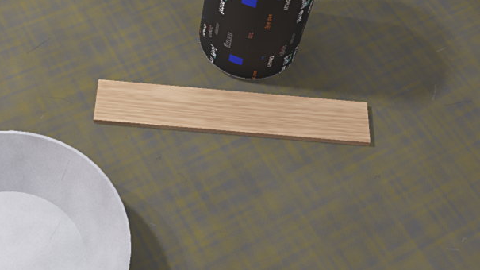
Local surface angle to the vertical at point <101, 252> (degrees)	38
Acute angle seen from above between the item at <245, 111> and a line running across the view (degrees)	1
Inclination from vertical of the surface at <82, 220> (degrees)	38
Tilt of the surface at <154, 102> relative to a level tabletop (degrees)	0
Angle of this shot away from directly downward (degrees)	31
